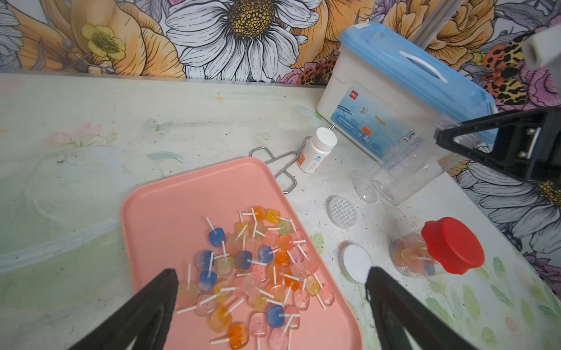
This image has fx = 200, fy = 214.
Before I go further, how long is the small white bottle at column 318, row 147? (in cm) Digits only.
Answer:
8.8
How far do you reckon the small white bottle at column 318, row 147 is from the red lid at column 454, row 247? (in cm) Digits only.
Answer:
22.7
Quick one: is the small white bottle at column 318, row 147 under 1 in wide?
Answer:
no
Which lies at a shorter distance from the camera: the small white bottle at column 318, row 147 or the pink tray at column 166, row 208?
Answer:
pink tray
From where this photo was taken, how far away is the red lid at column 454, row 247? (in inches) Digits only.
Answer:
10.3
